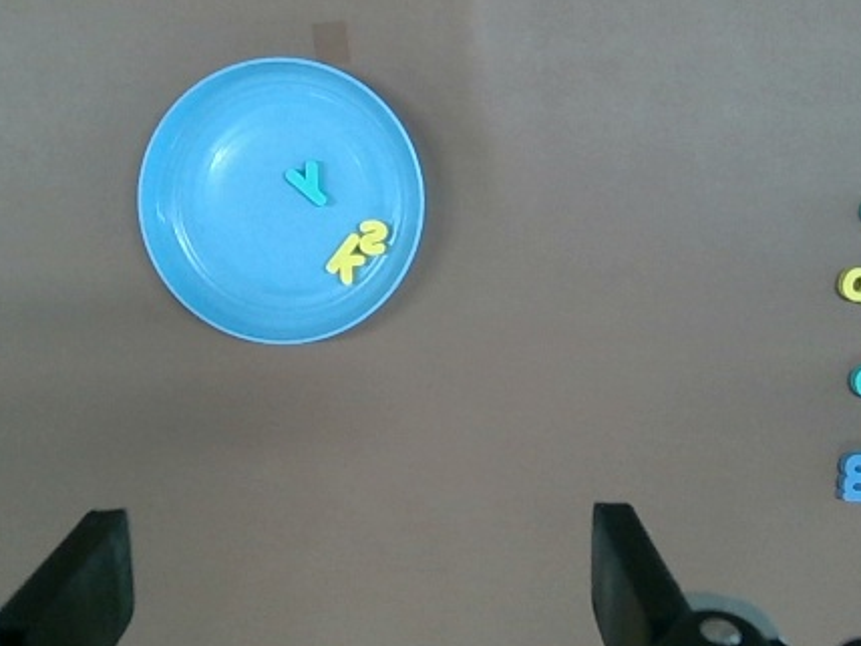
* **fingertip plane to the round bright-blue plate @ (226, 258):** 39.8 centimetres
* **the round bright-blue plate left/right of gripper:** Left
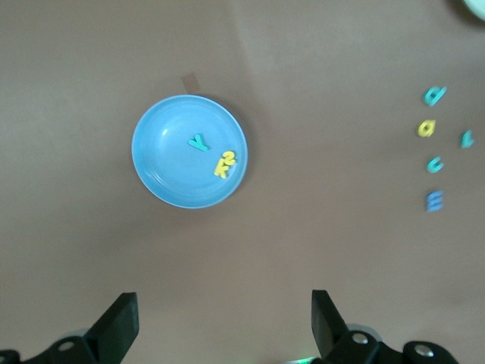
* **fingertip plane to the blue plate @ (163, 162):** 37.2 centimetres
* **the blue plate @ (163, 162) left/right of gripper:** Left
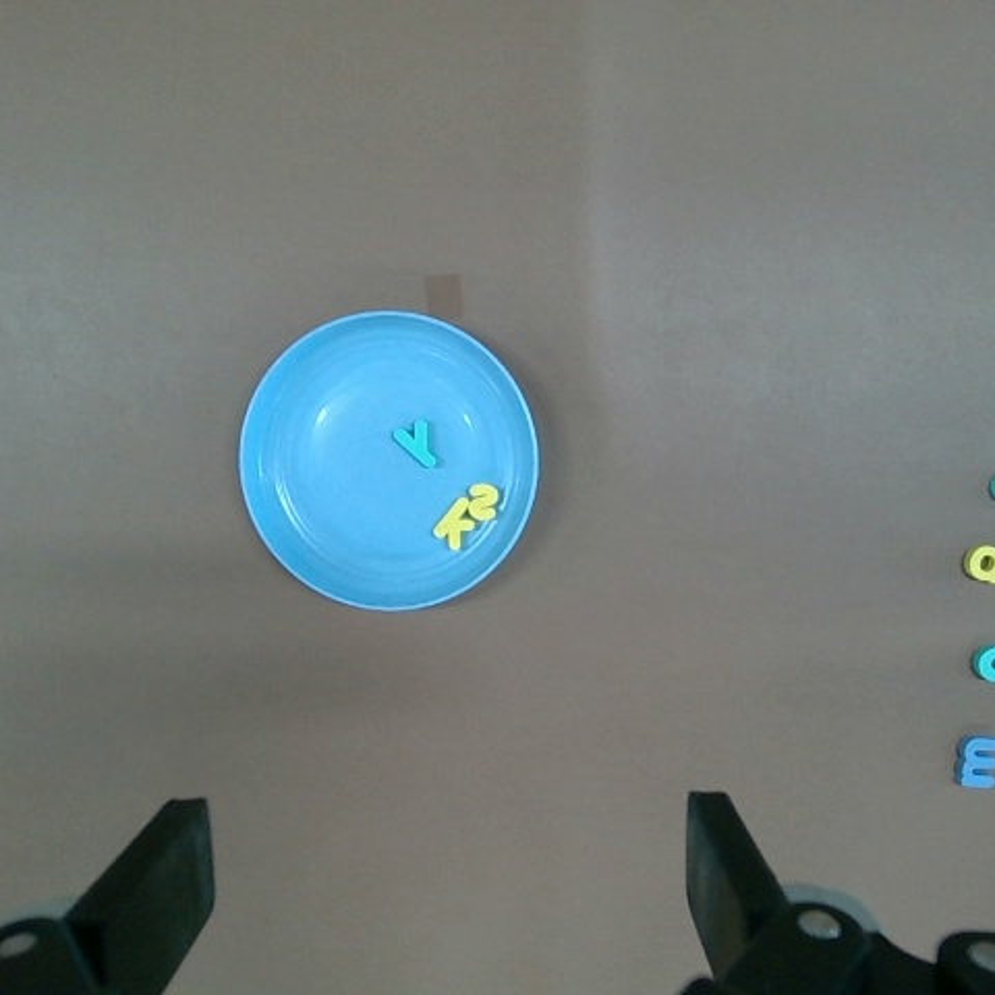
* **fingertip plane to the blue plate @ (301, 519):** 39.1 centimetres
* **the blue plate @ (301, 519) left/right of gripper:** Left
